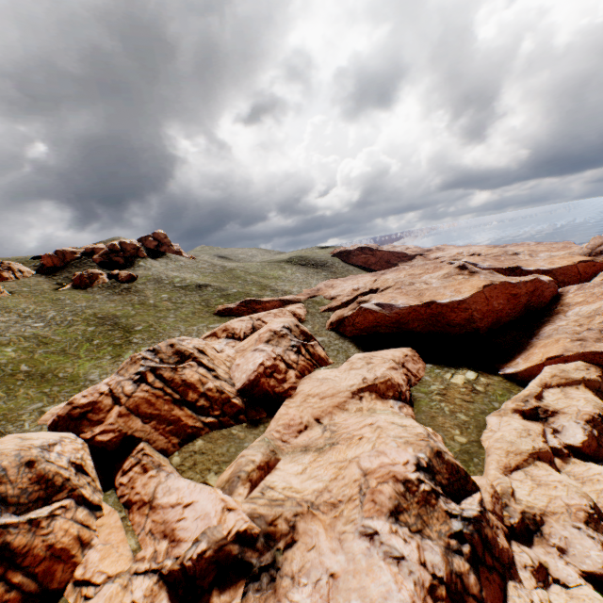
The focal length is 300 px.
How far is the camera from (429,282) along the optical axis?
198ft

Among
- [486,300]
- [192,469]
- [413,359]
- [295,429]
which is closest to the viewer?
[192,469]

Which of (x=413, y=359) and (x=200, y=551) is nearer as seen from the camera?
(x=200, y=551)

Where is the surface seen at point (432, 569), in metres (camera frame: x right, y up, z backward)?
(6.90, -14.08, -15.84)

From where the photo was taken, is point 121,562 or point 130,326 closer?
point 121,562

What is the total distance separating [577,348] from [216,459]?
4281 cm

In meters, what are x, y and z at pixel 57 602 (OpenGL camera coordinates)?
(-14.28, -17.64, -17.67)

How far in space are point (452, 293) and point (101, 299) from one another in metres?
65.6

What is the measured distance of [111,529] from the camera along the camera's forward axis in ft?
70.0

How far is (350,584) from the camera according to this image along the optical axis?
16250 mm

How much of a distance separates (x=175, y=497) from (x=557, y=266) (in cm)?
7860

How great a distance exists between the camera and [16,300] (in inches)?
2138

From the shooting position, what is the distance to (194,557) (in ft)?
59.1

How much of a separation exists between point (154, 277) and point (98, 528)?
5690 centimetres

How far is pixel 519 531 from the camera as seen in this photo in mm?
21094

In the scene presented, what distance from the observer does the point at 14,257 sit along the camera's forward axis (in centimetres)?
7969

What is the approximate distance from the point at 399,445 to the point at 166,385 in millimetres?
22813

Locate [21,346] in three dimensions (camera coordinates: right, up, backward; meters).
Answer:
(-38.38, -6.13, -41.28)

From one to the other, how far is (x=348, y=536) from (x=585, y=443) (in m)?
25.0

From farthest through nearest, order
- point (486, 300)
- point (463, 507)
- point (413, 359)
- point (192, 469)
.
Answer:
1. point (486, 300)
2. point (413, 359)
3. point (192, 469)
4. point (463, 507)

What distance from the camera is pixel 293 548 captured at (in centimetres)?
1897

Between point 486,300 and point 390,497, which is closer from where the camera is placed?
point 390,497

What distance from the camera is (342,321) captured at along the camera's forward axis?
53344mm
